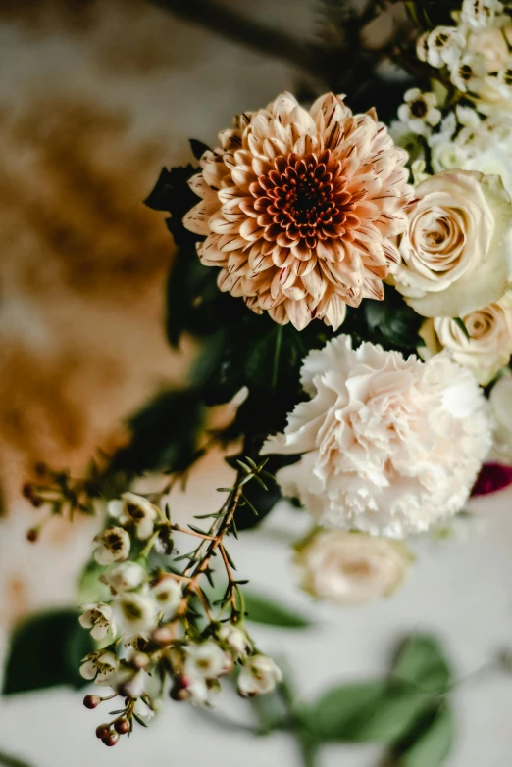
What's the camera's distance to the point at (468, 620)? Reply in plain English.
I'd say 359 millimeters.
What's the camera's distance to the cream rose at (351, 566)? Reply in plain English.
I'd say 354 millimeters.
What's the camera's distance to the green leaf at (366, 712)? Reply in plain English.
I'd say 348 millimeters.
What's the camera's distance to the white carnation at (384, 440)? Reply in plain English.
I'd say 271 millimeters.
What's the camera's distance to the point at (69, 131)? Reply in plain English.
I'd say 367 millimeters.
What's the camera's distance to the point at (468, 71)? Reply in plain English.
I'd say 289 millimeters.
Give me the depth of the point at (363, 417). Reply in plain English.
Somewhere near 272 millimeters.
